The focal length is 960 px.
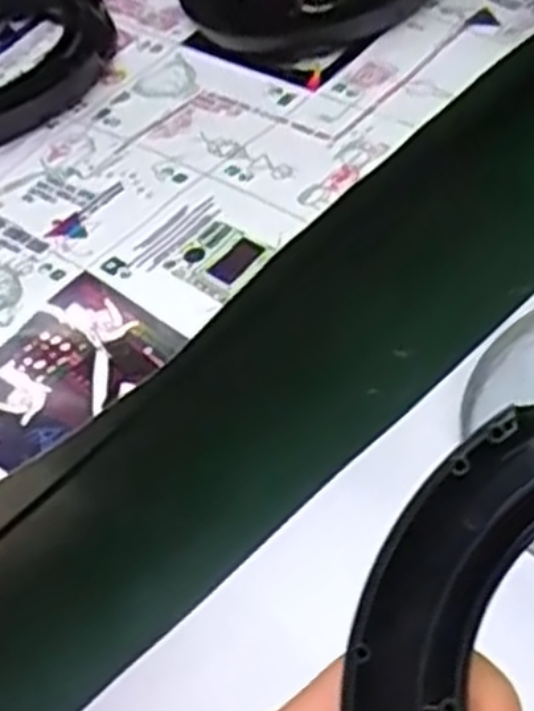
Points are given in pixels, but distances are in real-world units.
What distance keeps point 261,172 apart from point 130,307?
8.2cm

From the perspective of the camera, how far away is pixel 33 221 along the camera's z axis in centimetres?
42.0

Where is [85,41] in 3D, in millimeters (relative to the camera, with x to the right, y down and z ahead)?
(-84, -146, 495)

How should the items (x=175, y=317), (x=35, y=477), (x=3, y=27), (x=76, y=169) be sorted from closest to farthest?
(x=175, y=317)
(x=35, y=477)
(x=76, y=169)
(x=3, y=27)

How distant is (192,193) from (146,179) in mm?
27

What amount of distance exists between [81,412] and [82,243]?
3.40 inches

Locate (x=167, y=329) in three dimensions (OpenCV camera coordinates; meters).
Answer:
(-0.035, -0.008, 0.357)

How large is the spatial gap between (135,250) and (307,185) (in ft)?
0.236

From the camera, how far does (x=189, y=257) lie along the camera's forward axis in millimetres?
381

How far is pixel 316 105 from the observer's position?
17.03 inches

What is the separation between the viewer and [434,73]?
0.425m

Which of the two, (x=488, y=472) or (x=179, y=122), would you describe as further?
(x=179, y=122)

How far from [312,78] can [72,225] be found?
0.415ft

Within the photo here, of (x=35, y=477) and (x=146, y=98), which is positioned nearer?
(x=35, y=477)

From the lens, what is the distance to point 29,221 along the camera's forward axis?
1.383ft

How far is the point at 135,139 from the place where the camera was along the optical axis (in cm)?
44.7

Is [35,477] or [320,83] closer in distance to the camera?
[35,477]

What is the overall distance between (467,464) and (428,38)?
1.012 ft

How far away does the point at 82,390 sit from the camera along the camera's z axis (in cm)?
34.9

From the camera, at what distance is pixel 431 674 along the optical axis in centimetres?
17.0

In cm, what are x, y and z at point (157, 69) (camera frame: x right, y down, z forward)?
(-4.9, -13.2, 48.4)

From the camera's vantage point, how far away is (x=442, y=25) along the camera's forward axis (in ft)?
1.460

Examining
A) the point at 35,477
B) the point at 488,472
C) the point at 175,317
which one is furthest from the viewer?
the point at 35,477
